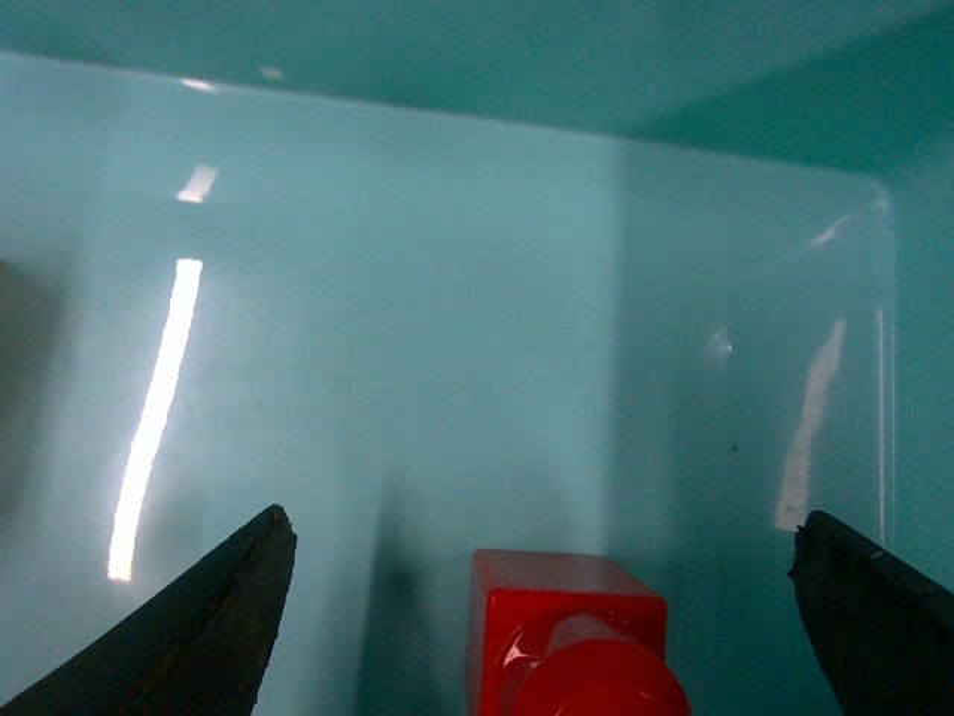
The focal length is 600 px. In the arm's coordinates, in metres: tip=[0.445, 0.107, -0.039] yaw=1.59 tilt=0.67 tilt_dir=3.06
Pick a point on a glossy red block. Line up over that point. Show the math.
Glossy red block: at (568, 633)
Going straight down, the gripper lands at: (513, 493)
Error right in the image ≈ 0.004 m
Error up in the image ≈ -0.018 m
Image right, in the arm's axes = (cos(yaw), sin(yaw)) = (cos(1.59), sin(1.59)) = (-0.019, 1.000)
Image up, in the arm's axes = (-sin(yaw), cos(yaw)) = (-1.000, -0.019)
Move = error right * image right + error up * image up = 0.004 * (-0.019, 1.000) + (-0.018) * (-1.000, -0.019) = (0.018, 0.004) m
New position = tip + move = (0.445, 0.107) + (0.018, 0.004) = (0.463, 0.111) m
Distance to move = sqrt(0.018^2 + 0.004^2) = 0.018 m
Lined up before the move (within 0.02 m)? 0.018 < 0.02, so yes
